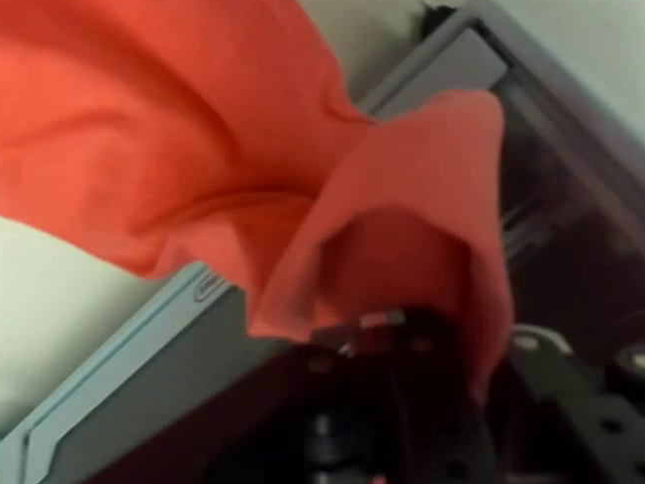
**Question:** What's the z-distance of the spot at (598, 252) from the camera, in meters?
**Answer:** Depth: 0.168 meters.

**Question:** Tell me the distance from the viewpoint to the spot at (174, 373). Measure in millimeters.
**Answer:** The depth is 264 millimeters.

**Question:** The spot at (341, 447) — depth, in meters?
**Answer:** I'd estimate 0.124 meters.

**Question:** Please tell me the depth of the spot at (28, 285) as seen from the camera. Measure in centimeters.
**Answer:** Somewhere near 31.2 centimeters.

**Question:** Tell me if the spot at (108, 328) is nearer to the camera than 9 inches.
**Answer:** No.

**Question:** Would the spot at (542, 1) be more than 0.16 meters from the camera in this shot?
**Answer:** Yes.

